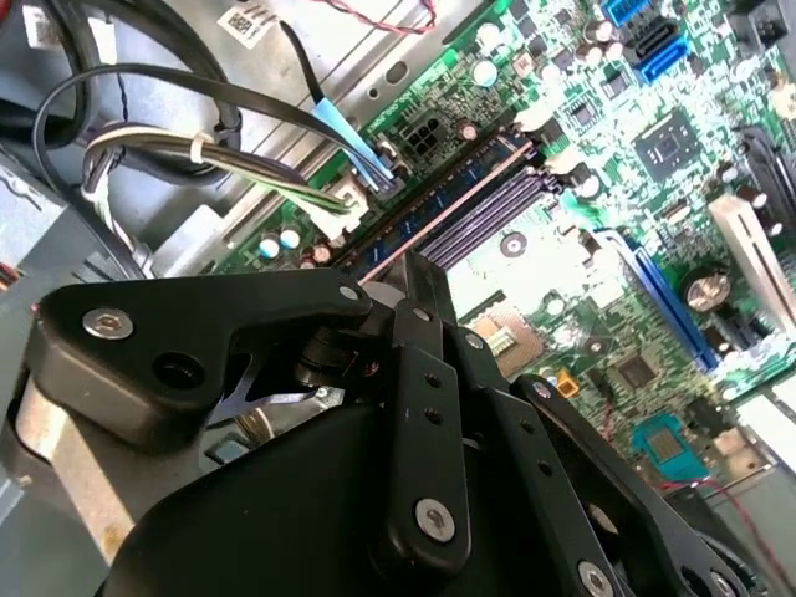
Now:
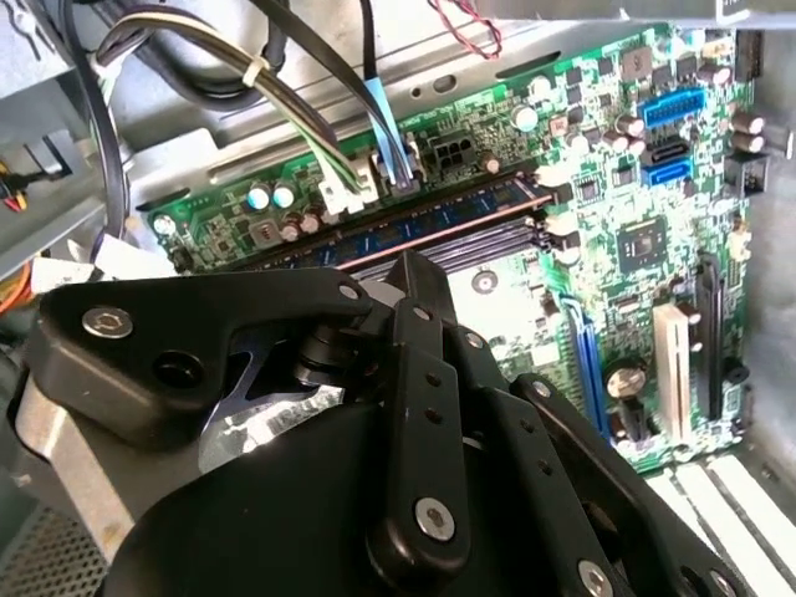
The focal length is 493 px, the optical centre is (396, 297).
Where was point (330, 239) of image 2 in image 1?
[346, 260]
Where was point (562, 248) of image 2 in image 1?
[574, 184]
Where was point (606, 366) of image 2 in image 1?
[679, 283]
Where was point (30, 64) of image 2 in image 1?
[36, 216]
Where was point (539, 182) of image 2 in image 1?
[521, 129]
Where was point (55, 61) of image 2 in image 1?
[51, 206]
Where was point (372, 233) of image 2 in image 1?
[380, 241]
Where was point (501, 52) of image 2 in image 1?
[437, 19]
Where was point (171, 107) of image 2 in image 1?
[172, 196]
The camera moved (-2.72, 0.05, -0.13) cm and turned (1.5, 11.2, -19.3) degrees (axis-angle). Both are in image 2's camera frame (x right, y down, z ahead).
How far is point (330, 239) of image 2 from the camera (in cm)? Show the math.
In image 1: (346, 260)
Lens distortion: small
Corrected for the turn = (346, 260) rotated by (-1.5, -11.2, 19.3) degrees = (261, 240)
Shift in x = 261 − 330 = -69 px
Pixels from centre = 261 − 396 = -135 px
Depth = (focal length × move right − pixels from centre × move ahead) / shift = (493 × (-2.72) − (-135) × (-0.13)) / (-69) = (-1340.96 − 17.55) / (-69) = -1358.51 / (-69) = 19.7 cm
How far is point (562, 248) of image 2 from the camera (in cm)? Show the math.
In image 1: (574, 184)
Lens distortion: small
Corrected for the turn = (574, 184) rotated by (-1.5, -11.2, 19.3) degrees = (495, 249)
Shift in x = 495 − 562 = -67 px
Pixels from centre = 495 − 396 = 99 px
Depth = (focal length × move right − pixels from centre × move ahead) / shift = (493 × (-2.72) − 99 × (-0.13)) / (-67) = (-1340.96 − (-12.87)) / (-67) = -1328.09 / (-67) = 19.8 cm
